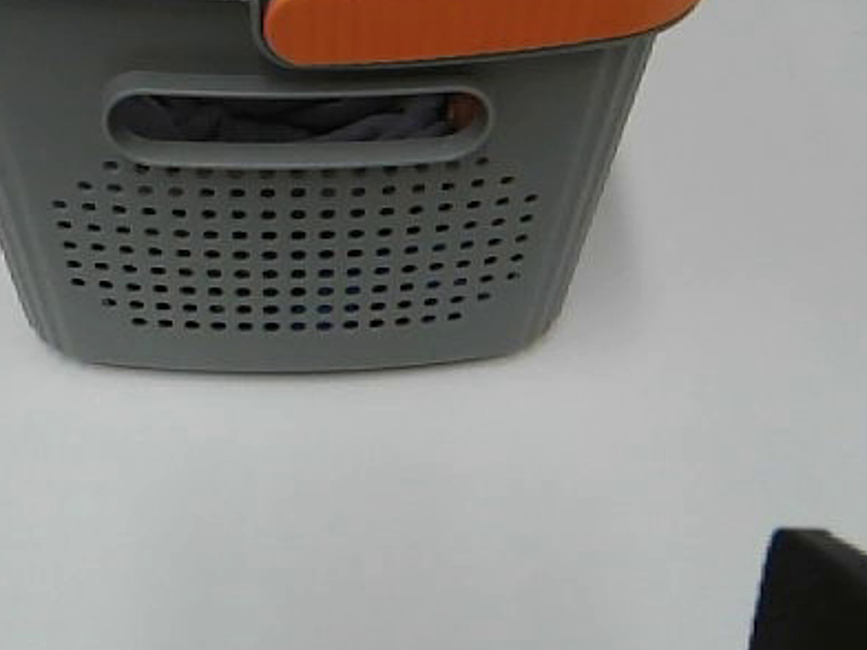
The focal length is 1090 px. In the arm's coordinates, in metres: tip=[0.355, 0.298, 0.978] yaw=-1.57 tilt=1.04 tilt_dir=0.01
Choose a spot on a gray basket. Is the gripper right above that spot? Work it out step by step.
Gray basket: at (288, 266)
Going straight down, the gripper lands: below the image
Gap right in the image ~ -0.012 m
Gap up in the image ~ 0.210 m
Image right, in the arm's axes = (cos(yaw), sin(yaw)) = (cos(-1.57), sin(-1.57)) = (0.001, -1.000)
Image up, in the arm's axes = (-sin(yaw), cos(yaw)) = (1.000, 0.001)
Move = gap right * image right + gap up * image up = -0.012 * (0.001, -1.000) + 0.210 * (1.000, 0.001) = (0.210, 0.012) m
Goal = tip + move = (0.355, 0.298) + (0.210, 0.012) = (0.565, 0.310) m
Distance to move = sqrt(0.210**2 + 0.012**2) = 0.210 m
Lined up (within 0.02 m)? 0.210 >= 0.02, so no
